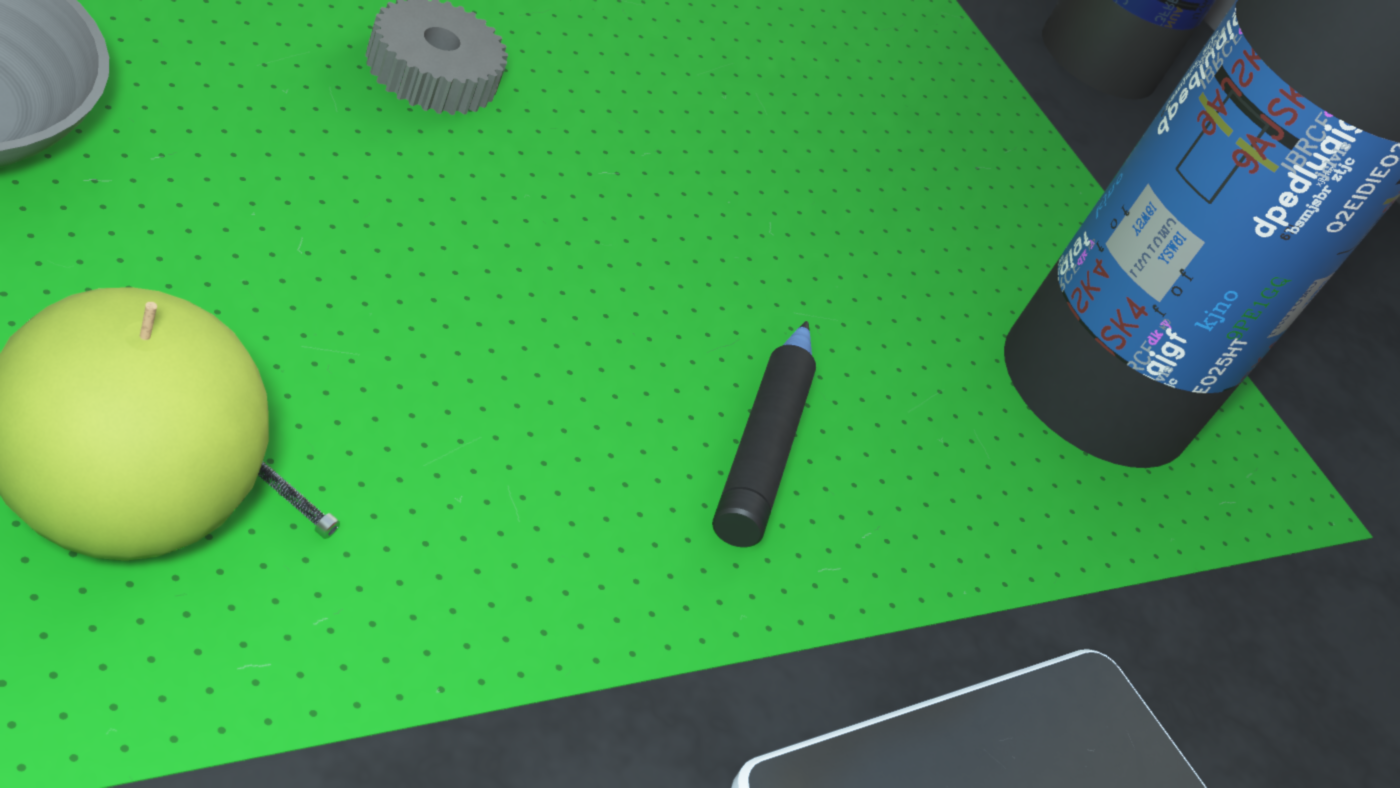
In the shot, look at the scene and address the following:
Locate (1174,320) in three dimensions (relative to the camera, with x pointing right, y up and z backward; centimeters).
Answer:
(15.4, 2.4, -55.5)

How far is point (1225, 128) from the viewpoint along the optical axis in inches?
20.47

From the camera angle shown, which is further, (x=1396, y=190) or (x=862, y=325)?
(x=862, y=325)

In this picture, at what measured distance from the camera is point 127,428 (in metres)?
0.387

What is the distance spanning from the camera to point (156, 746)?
39.7 cm

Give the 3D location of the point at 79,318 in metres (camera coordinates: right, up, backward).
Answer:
(-0.144, 0.018, -0.398)

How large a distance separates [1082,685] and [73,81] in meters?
0.351

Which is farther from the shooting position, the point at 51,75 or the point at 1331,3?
the point at 51,75

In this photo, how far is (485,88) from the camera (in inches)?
23.51

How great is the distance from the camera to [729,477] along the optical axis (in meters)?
0.511

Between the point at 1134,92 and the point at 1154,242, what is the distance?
25.9 centimetres

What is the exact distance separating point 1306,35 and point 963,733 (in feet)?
0.730

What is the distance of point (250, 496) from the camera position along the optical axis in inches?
17.92

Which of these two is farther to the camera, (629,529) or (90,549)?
(629,529)

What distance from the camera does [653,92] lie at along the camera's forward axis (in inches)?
25.64

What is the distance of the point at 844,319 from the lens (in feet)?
1.966

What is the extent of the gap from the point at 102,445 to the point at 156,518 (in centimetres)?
2.2
